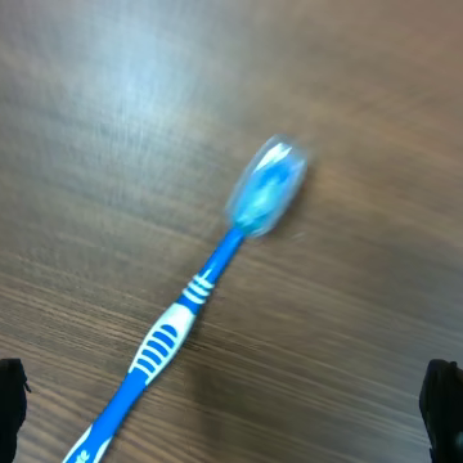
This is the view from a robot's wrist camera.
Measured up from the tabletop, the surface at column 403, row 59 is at 0mm.
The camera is 169mm above the tabletop.
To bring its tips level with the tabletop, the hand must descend 80mm.
